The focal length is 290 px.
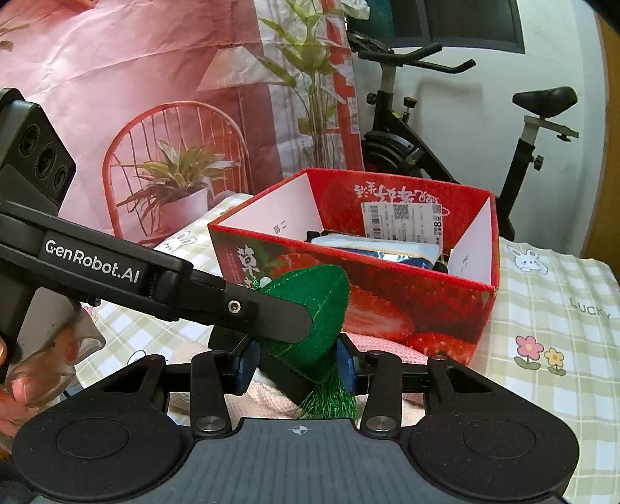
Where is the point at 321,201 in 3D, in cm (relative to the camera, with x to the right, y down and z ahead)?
(4.0, -12.2, 48.9)

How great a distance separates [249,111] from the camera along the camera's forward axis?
0.726m

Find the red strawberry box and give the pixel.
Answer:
(349,264)

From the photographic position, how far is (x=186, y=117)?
24.32 inches

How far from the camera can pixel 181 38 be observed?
1.652 feet

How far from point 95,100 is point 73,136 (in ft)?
0.308

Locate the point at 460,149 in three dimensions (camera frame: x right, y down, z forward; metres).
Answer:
(0.731, -0.551, 1.069)

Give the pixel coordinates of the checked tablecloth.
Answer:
(550, 333)

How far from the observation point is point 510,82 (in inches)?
28.99

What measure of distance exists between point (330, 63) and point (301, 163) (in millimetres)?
391

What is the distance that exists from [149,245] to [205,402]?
727 mm

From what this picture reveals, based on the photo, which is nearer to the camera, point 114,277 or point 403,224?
point 114,277

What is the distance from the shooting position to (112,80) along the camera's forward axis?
17.72 inches

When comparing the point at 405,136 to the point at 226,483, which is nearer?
the point at 226,483

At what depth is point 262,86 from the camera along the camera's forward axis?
71.4 centimetres

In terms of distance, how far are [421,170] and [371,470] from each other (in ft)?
3.962

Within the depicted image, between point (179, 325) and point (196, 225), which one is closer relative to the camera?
point (179, 325)

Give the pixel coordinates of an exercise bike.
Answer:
(529,132)

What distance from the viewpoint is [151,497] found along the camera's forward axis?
0.033 metres

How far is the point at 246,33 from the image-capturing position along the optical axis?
1.973 ft
